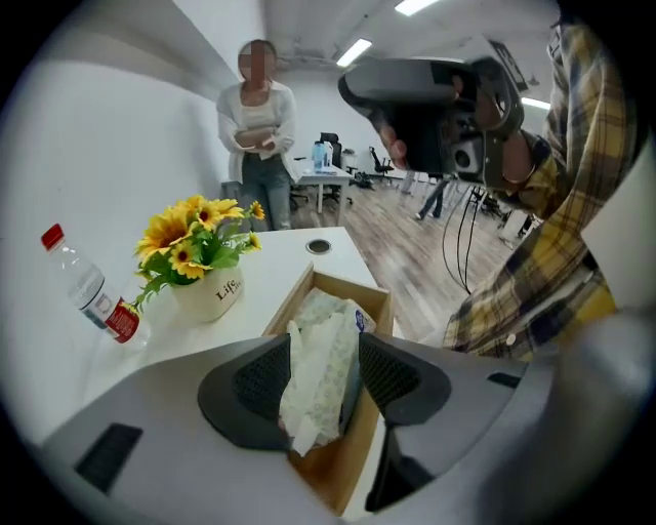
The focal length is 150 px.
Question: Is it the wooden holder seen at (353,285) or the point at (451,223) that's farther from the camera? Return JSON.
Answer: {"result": "point at (451,223)"}

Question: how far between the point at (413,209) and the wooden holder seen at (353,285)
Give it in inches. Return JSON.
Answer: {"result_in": 115.3}

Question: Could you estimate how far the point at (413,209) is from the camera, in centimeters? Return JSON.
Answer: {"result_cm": 253.0}

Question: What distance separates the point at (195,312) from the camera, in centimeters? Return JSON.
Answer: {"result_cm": 19.9}

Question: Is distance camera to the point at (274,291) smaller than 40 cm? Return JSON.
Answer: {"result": true}

